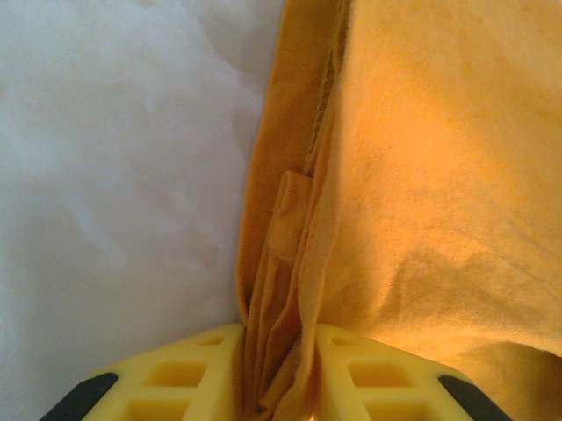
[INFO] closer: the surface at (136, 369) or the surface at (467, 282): the surface at (136, 369)
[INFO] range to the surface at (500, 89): 10.3 centimeters
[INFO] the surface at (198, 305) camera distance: 8.4 centimeters
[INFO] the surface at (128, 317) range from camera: 7.8 centimeters
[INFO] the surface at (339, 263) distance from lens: 8.7 centimeters
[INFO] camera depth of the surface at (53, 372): 7.3 centimeters
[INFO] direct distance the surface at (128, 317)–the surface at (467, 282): 9.6 centimeters
